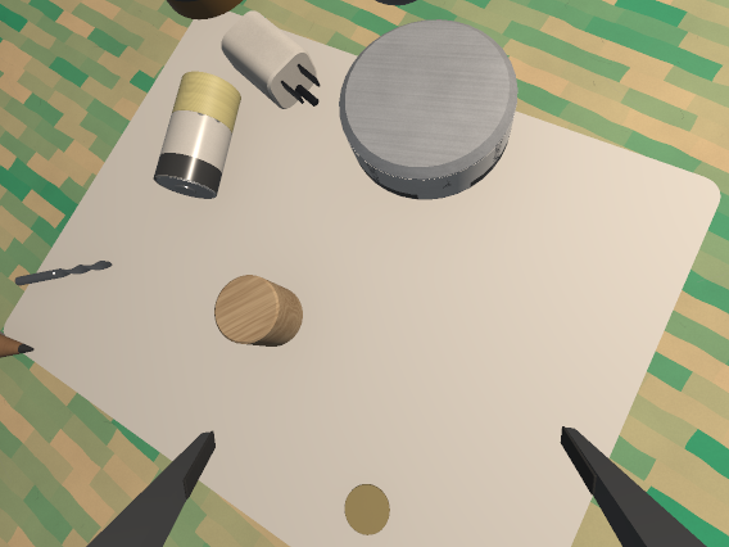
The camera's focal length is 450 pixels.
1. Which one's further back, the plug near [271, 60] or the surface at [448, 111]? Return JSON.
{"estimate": "plug near [271, 60]"}
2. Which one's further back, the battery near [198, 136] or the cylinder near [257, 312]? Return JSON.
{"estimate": "battery"}
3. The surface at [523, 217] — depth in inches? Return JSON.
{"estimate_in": 8.7}
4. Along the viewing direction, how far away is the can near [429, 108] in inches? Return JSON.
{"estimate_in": 8.1}
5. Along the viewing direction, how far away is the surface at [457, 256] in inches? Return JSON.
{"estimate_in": 8.8}
